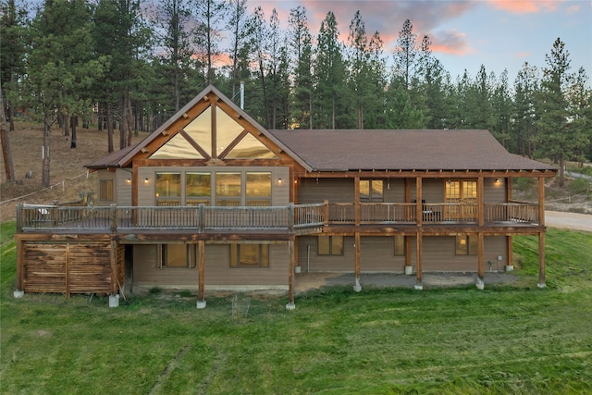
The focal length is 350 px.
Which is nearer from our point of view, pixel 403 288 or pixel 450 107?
pixel 403 288

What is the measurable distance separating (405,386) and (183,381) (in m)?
5.48

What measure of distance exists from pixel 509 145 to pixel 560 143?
64.6 ft

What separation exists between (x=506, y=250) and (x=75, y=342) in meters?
18.8

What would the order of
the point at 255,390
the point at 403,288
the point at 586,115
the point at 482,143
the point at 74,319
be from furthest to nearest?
1. the point at 586,115
2. the point at 482,143
3. the point at 403,288
4. the point at 74,319
5. the point at 255,390

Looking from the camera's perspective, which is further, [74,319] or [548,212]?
[548,212]

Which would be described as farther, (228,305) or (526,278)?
(526,278)

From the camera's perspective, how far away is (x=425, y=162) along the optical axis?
1538 cm

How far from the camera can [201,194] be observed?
14820 mm

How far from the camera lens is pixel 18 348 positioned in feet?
33.1

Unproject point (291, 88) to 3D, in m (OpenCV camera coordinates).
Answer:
(-0.48, -12.54, 39.84)

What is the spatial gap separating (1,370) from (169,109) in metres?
35.5

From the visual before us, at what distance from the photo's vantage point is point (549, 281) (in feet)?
50.3

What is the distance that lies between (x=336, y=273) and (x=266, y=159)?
21.9 ft

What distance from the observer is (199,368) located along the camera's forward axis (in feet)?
30.2

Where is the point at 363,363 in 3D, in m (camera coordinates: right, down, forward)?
(1.83, 4.46, 9.34)

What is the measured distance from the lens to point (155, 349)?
1008 cm

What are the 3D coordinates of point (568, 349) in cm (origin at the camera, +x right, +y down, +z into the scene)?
(784, 437, 998)

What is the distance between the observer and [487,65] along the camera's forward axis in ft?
195

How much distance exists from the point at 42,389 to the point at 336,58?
35.2 m

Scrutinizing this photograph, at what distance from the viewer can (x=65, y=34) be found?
87.5 ft

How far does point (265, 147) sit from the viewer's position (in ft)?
48.2

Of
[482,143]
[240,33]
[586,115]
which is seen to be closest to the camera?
[482,143]
